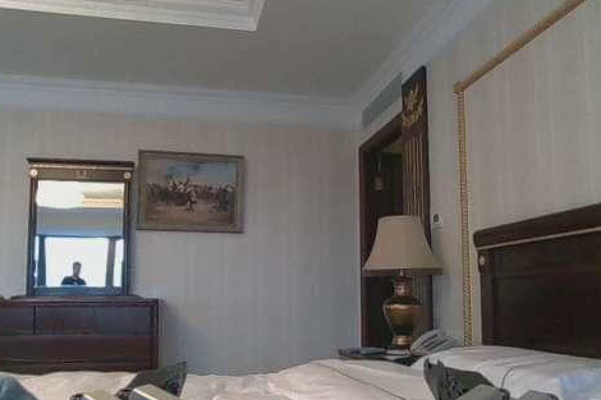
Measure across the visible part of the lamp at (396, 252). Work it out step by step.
Actual size ≈ 57.5 cm
Edge pixels: (385, 217), (418, 318)
Size in the image = √((418 - 385)² + (318 - 217)²) = 106 px
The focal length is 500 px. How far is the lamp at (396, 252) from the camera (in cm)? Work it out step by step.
Distance from the camera = focal length × actual size / size in the image = 500 × 57.5 / 106 = 271.2 cm
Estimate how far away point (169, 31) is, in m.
3.05
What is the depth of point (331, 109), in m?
4.13
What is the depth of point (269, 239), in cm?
395.7
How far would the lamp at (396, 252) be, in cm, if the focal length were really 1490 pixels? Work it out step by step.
Distance from the camera = focal length × actual size / size in the image = 1490 × 57.5 / 106 = 808.3 cm
